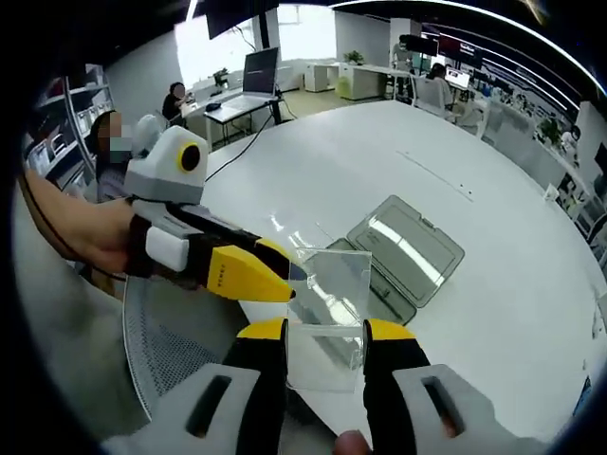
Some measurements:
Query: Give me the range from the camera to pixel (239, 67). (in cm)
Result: 253.0
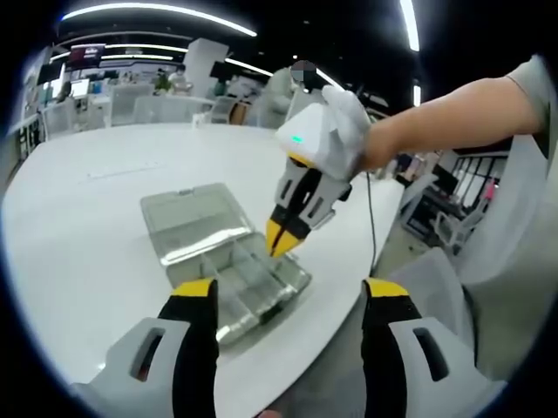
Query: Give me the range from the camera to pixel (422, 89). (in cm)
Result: 285.0
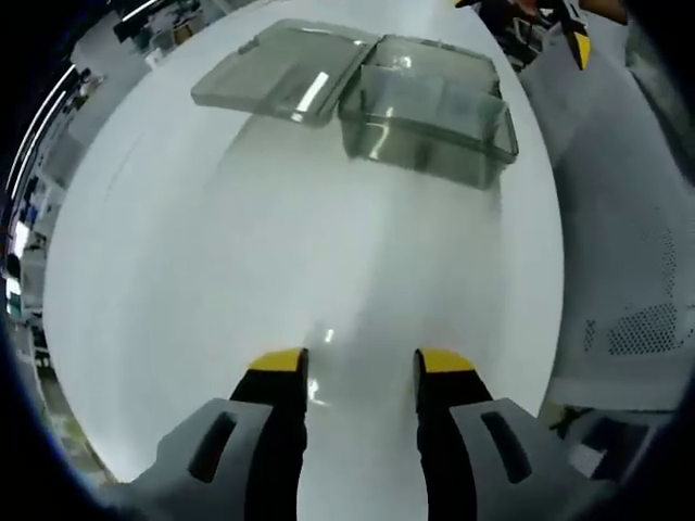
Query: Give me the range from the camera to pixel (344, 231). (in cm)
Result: 14.8
